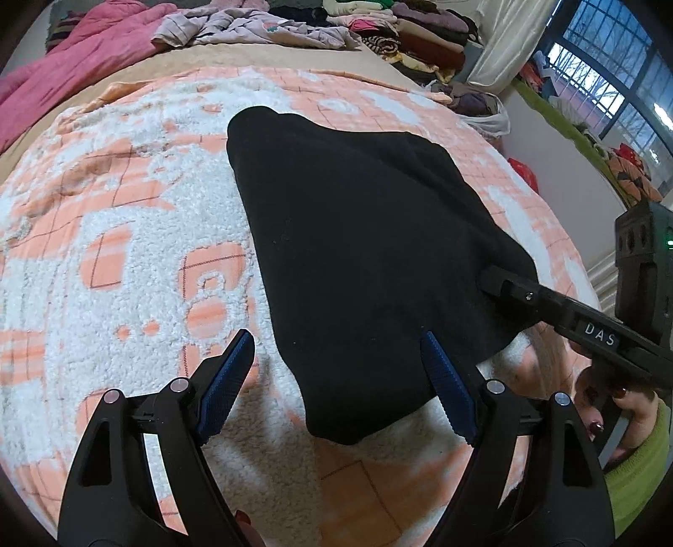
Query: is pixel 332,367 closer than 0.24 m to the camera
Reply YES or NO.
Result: YES.
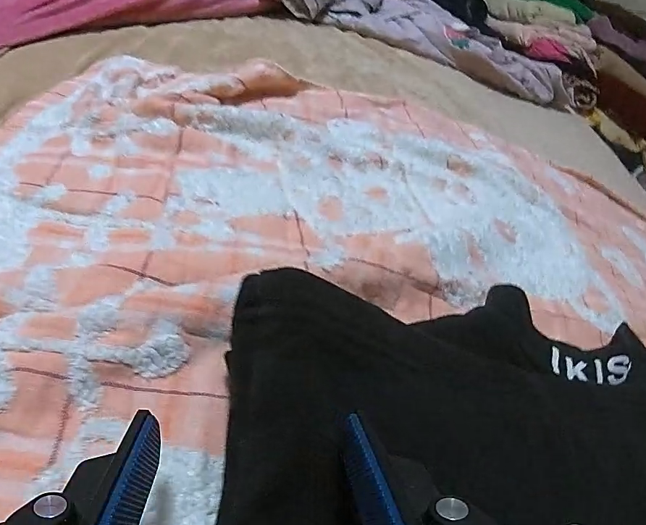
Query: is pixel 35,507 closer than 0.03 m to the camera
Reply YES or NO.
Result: NO.
